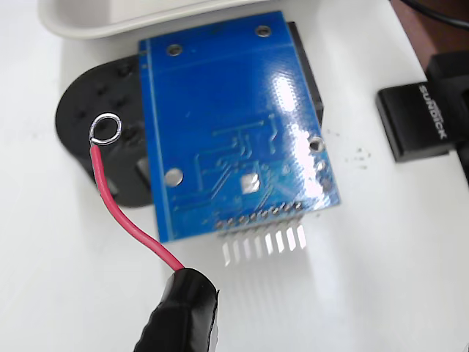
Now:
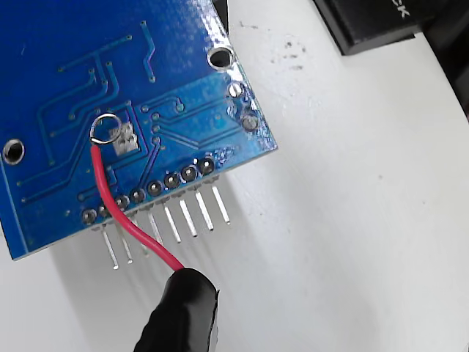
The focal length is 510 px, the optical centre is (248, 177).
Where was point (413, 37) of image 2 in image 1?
[448, 153]
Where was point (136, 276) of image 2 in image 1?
[227, 291]
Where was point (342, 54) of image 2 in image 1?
[395, 161]
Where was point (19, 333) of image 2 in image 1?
[124, 318]
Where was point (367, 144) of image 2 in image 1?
[403, 225]
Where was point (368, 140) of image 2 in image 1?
[404, 223]
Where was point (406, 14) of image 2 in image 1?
[444, 136]
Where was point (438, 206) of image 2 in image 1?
[447, 274]
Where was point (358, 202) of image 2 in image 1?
[391, 264]
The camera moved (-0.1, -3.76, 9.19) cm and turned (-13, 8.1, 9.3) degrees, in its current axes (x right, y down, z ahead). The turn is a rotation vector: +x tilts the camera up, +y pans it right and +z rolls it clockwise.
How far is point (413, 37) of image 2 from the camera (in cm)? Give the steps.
Same point in image 1: (448, 153)
Lens distortion: too large to triangulate
Estimated depth ≈ 23.1 cm
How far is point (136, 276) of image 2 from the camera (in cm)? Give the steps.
Same point in image 1: (227, 291)
Lens distortion: small
Without the rotation = (227, 291) rotated by (13, -8.1, -9.3) degrees = (165, 182)
Shift in y = 182 − 276 = -94 px
Pixels from centre = 182 − 177 = 5 px
Depth = (focal length × move down − pixels from centre × move ahead) / shift = (510 × (-3.76) − 5 × 9.19) / (-94) = (-1917.6 − 45.95) / (-94) = -1963.55 / (-94) = 20.9 cm
